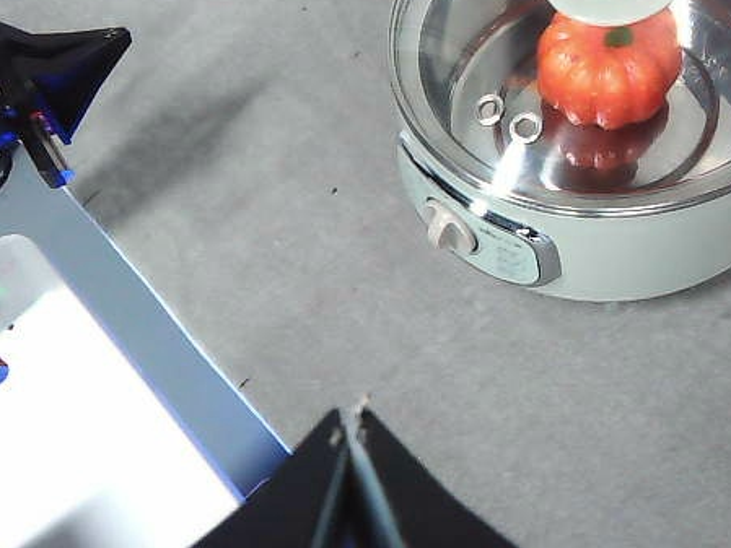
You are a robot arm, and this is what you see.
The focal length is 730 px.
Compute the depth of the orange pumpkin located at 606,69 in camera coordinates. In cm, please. 41.7 centimetres
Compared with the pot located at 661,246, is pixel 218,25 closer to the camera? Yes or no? no
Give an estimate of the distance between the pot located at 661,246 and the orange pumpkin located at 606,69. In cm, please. 11.1 centimetres
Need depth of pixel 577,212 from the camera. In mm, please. 354 millimetres
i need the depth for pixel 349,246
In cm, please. 52.8 centimetres
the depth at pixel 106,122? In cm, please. 62.6 centimetres
